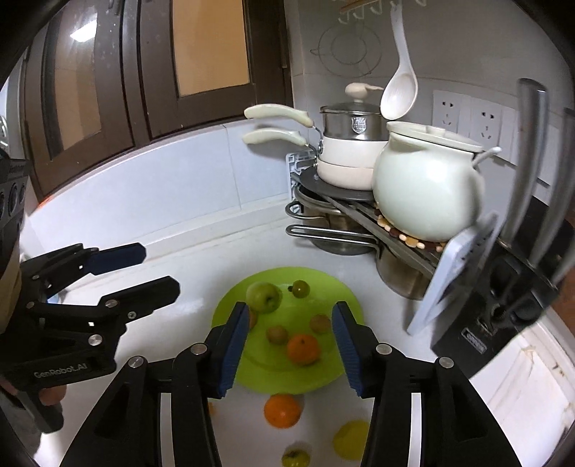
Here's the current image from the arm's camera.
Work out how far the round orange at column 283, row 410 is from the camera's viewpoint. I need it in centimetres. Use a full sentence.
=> The z-distance from the camera to the round orange at column 283, row 410 is 18.6 centimetres.
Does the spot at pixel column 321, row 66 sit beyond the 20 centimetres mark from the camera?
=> yes
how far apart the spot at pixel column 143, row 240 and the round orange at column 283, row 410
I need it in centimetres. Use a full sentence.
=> The distance from the spot at pixel column 143, row 240 to the round orange at column 283, row 410 is 47.0 centimetres.
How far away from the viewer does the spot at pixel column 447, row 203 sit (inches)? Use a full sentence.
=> The camera sees the spot at pixel column 447, row 203 at a depth of 7.3 inches.
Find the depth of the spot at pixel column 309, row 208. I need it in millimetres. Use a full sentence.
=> The estimated depth of the spot at pixel column 309, row 208 from the camera is 411 millimetres.
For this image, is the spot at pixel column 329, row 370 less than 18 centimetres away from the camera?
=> no
